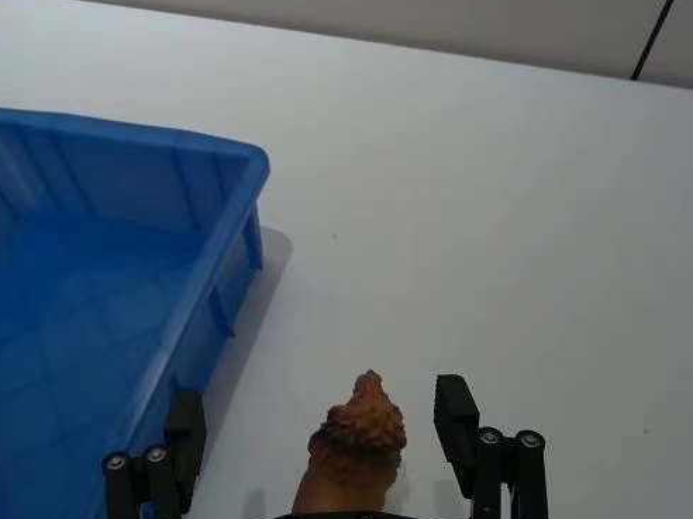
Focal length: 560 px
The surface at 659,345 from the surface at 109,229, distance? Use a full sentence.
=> A string stretched from the surface at 659,345 to the surface at 109,229 would measure 31.3 centimeters.
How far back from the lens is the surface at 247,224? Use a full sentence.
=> From where the picture was taken, the surface at 247,224 is about 27.9 centimeters away.
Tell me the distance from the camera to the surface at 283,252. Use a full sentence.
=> The surface at 283,252 appears at a camera distance of 32.7 centimeters.
